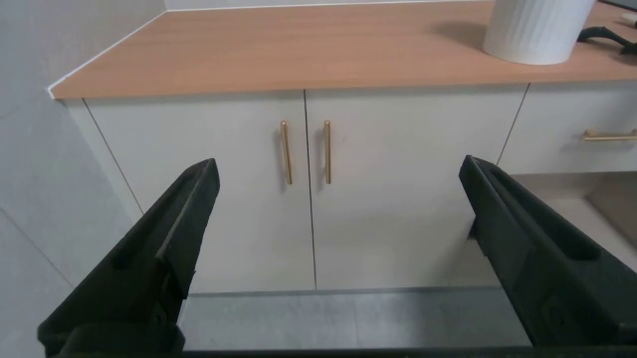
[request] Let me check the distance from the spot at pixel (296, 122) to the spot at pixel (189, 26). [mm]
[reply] ~462mm.
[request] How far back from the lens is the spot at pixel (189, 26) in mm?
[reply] ~810mm.
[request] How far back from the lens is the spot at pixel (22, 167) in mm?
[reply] ~459mm.
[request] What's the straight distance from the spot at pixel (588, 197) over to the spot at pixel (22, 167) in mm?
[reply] ~1150mm.
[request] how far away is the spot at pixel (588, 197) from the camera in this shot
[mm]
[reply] ~812mm.
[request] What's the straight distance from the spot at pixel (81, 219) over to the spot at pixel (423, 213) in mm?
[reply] ~674mm.
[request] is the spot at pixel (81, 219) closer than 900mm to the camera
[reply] Yep.
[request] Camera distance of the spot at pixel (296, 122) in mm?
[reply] ~572mm.
